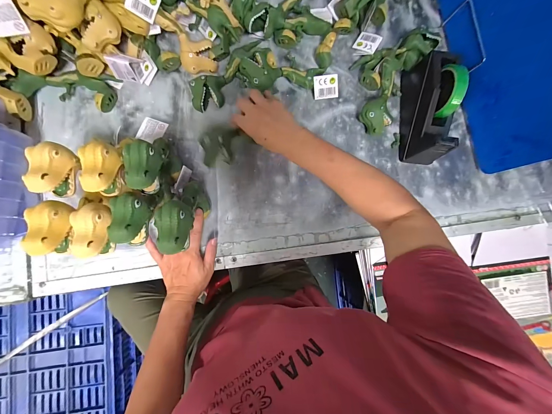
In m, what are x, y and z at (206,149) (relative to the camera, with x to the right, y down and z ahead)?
(-0.127, -0.106, 0.451)

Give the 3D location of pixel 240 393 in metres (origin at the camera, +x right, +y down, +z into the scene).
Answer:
(-0.037, 0.192, 0.253)

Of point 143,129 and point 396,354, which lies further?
point 143,129

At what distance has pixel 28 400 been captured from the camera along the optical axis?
0.641m

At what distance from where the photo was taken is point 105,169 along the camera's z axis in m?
0.325

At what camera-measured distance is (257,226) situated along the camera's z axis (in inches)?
20.21

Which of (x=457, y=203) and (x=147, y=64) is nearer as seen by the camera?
(x=147, y=64)

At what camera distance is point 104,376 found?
0.663m

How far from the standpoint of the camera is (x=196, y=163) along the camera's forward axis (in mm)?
513

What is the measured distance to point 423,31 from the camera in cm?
53.4

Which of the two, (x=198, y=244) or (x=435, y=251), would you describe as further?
(x=198, y=244)

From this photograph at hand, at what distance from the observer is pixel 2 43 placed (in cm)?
39.8

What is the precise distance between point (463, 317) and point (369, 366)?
0.093 meters

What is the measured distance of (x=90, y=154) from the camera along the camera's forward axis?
0.319m

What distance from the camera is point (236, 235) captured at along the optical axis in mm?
507

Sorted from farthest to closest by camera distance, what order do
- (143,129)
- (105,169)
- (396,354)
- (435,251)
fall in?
(143,129) > (105,169) > (435,251) > (396,354)

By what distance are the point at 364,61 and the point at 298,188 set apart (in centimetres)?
32.9

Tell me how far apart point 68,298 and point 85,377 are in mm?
215

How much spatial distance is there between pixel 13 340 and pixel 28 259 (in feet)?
1.298

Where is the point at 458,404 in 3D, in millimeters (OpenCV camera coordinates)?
(128, 138, 172)

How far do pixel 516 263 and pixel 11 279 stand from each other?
112.6 centimetres

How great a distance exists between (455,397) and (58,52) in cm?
74.7

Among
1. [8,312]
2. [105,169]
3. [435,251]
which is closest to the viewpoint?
[435,251]
